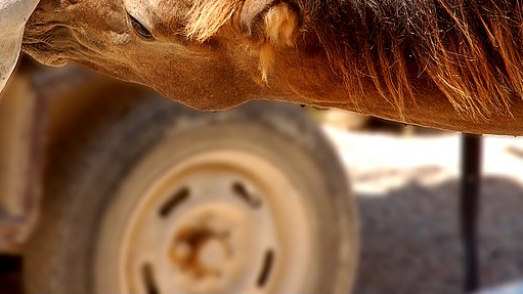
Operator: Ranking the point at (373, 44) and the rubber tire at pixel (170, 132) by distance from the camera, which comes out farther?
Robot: the rubber tire at pixel (170, 132)
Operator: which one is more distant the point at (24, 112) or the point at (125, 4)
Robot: the point at (24, 112)
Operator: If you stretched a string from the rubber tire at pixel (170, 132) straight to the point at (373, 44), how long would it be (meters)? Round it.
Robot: ~1.0 metres
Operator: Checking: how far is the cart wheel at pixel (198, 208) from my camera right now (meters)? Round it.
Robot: ~2.5 metres
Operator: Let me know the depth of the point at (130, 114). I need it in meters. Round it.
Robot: ~2.5 metres
